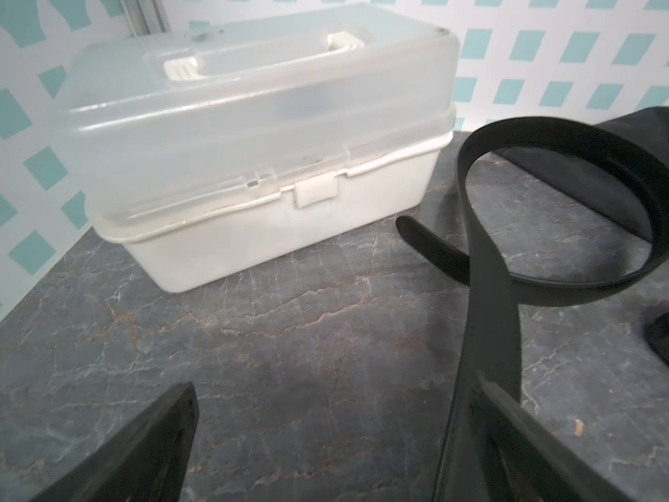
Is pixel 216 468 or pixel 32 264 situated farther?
pixel 32 264

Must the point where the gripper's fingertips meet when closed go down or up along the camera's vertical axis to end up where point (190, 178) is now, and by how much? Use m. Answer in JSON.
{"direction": "up", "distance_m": 0.089}

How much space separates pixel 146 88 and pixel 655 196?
15.95 inches

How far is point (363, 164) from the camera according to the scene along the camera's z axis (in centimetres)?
21.2

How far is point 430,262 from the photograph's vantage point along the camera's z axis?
0.236 metres

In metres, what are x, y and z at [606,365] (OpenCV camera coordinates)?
(0.173, 0.068, 0.185)

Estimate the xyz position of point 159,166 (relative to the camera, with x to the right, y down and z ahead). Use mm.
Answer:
(-99, -45, 154)

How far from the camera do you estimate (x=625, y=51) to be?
34.6 cm

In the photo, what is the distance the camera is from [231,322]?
20.0 cm

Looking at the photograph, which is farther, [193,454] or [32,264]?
[32,264]

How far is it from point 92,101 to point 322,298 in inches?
6.73

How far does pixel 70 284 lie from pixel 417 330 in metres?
0.279

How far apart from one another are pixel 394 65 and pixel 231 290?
18.9 centimetres

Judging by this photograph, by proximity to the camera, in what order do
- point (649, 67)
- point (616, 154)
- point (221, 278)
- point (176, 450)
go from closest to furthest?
point (176, 450) < point (221, 278) < point (616, 154) < point (649, 67)

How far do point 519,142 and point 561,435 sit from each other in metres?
0.300

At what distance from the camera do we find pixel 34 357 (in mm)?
185

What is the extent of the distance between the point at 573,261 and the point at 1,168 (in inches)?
19.51

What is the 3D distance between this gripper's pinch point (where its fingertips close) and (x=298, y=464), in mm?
79

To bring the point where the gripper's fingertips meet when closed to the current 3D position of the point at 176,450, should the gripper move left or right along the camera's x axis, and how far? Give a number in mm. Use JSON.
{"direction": "left", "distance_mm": 46}

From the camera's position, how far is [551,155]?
0.332 m

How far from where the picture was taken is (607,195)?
29.0cm

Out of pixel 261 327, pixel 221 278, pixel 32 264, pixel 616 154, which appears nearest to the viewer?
pixel 261 327

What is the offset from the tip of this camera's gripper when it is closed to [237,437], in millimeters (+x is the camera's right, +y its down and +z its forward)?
(-51, 48, 60)

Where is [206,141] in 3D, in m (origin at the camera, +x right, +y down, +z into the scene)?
(-0.073, -0.059, 0.157)

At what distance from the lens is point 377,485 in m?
0.145

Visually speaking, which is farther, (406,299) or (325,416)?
(406,299)

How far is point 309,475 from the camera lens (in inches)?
5.77
